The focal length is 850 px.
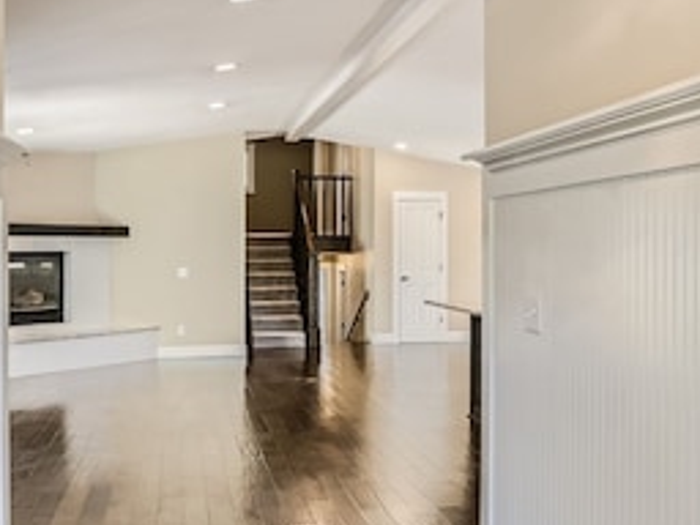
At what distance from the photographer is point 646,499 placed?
75.8 inches

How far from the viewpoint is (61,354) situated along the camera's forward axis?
8.99m

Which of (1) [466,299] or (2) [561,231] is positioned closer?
(2) [561,231]

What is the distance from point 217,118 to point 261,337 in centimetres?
353

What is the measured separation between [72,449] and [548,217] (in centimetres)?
428

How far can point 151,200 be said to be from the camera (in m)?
10.3

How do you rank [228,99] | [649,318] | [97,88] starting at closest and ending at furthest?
1. [649,318]
2. [97,88]
3. [228,99]

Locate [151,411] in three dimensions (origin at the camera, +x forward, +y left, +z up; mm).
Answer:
(7047, 1638, -1226)

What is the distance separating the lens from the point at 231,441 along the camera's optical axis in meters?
5.96

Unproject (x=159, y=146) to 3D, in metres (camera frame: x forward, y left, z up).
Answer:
(10.30, 2.31, 1.41)

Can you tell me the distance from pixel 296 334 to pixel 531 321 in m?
9.26

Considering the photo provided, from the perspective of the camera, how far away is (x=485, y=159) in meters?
2.78

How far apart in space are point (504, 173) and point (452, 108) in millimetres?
4730

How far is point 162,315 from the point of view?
10.4 metres

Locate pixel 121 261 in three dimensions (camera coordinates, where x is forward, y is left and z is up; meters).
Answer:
(10.30, 2.77, 0.02)

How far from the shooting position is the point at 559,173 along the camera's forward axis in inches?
91.7

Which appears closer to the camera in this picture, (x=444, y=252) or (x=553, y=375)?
(x=553, y=375)

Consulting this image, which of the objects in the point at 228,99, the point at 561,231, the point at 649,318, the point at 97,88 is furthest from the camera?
the point at 228,99

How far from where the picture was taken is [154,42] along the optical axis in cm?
515

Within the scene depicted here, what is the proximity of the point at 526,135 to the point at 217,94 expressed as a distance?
530 cm

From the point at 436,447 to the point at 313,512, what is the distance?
5.40 feet

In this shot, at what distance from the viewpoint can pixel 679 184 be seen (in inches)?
70.9

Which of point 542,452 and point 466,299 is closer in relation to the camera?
point 542,452
